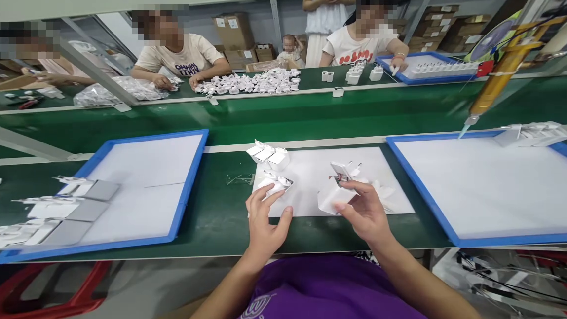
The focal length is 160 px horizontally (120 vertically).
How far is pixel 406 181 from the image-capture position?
38.0 cm

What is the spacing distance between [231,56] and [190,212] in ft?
10.048

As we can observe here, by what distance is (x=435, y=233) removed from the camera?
0.326 metres

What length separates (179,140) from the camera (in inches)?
21.99

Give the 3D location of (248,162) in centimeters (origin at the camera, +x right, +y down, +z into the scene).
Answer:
(-10.5, 1.1, 50.7)

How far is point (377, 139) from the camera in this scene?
1.622 ft

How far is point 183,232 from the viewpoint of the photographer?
394mm

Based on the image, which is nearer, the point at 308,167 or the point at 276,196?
the point at 276,196

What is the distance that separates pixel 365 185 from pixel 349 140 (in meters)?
0.331

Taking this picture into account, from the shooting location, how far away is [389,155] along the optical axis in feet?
1.442

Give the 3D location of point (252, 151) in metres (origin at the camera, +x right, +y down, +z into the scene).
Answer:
(-0.079, -0.028, 0.431)

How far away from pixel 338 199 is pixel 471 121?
372 millimetres

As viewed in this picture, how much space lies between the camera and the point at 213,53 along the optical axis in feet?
3.140

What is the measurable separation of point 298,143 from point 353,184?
30.5 cm

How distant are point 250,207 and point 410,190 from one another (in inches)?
14.69

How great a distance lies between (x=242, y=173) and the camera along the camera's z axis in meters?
0.475

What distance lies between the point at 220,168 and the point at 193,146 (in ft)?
0.454

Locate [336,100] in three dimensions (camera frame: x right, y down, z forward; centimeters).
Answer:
(25.3, -37.5, 73.8)

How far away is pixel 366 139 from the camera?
1.632 ft
